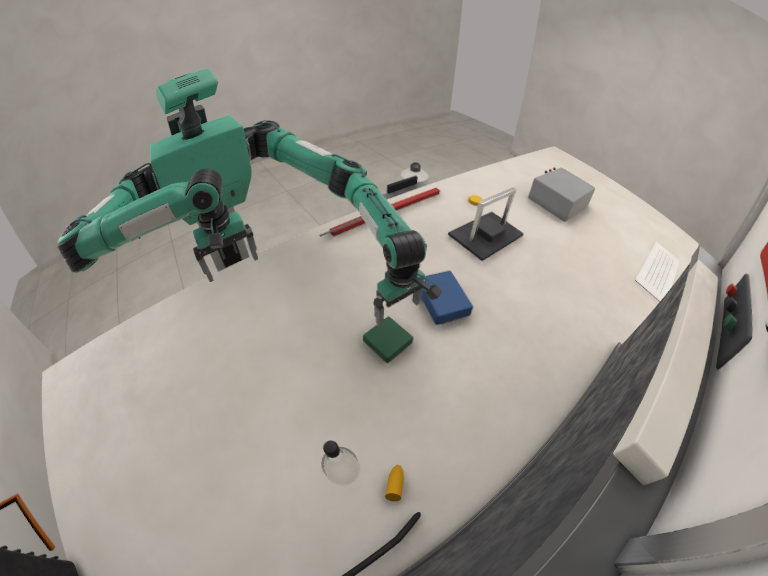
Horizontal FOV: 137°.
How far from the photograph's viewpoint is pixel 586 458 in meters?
0.349

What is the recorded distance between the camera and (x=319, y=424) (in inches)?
27.84

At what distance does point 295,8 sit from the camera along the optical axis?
234.4cm

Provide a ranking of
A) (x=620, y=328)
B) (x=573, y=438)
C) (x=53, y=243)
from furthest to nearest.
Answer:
(x=53, y=243) → (x=620, y=328) → (x=573, y=438)

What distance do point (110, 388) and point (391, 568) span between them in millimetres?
922

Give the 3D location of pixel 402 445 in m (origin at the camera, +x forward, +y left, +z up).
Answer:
(0.680, -0.043, -0.365)

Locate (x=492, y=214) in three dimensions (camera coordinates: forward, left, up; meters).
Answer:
(1.280, -0.459, 0.311)

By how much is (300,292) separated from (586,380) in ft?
3.005

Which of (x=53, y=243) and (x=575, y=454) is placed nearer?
(x=575, y=454)

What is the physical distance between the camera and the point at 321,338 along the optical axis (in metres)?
0.872

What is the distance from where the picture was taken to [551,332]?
0.901 m

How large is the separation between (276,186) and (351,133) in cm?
154.3

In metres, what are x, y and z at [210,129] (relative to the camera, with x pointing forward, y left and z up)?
(0.868, 0.578, 0.528)

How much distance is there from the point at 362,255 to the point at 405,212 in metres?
0.313

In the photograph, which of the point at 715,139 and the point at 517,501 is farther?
the point at 715,139

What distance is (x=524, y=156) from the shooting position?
1785 mm

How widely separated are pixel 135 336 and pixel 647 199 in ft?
13.500

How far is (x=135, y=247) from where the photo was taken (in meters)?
2.349

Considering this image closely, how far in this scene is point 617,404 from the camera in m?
0.418

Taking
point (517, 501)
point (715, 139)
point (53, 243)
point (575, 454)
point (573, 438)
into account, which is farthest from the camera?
point (53, 243)

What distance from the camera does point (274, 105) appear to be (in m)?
3.025

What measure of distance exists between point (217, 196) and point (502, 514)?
78.3 cm

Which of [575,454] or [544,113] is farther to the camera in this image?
[544,113]
